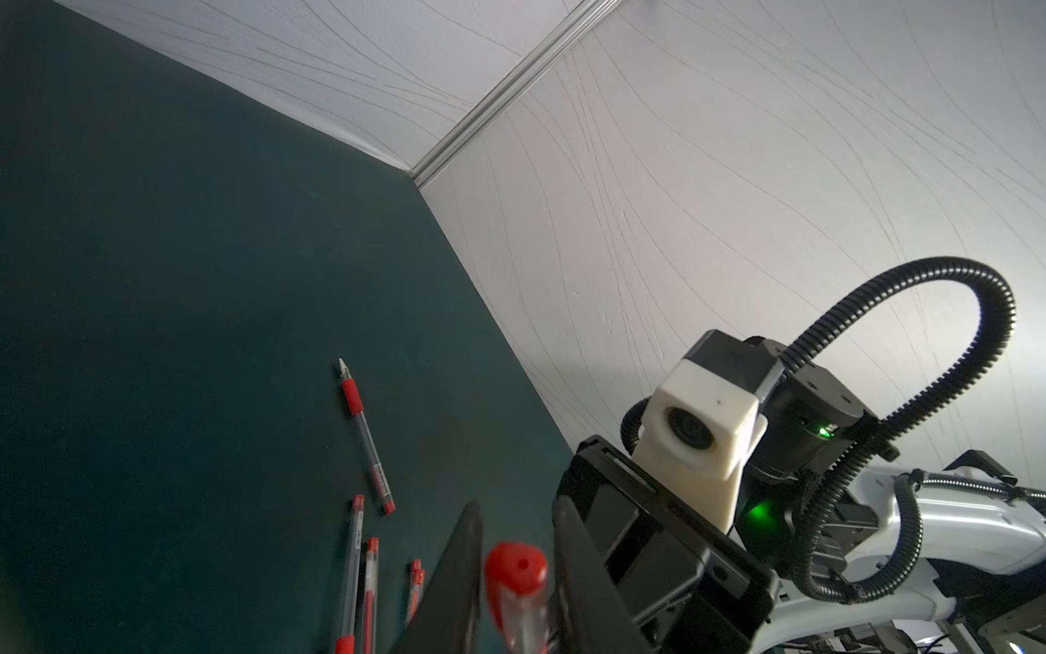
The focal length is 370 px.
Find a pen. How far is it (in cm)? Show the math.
Pixel: (350, 389)
Opposite edges: (340, 358), (390, 513)
Size in the image = √((390 − 340)² + (513 − 358)²) = 163 px
Physical size ≈ 13.5 cm
Depth = focal length × physical size ÷ size in the image = 370 × 13.5 ÷ 163 = 30.6 cm
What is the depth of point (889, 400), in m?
0.580
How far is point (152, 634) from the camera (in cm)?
17.0
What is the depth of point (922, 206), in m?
0.558
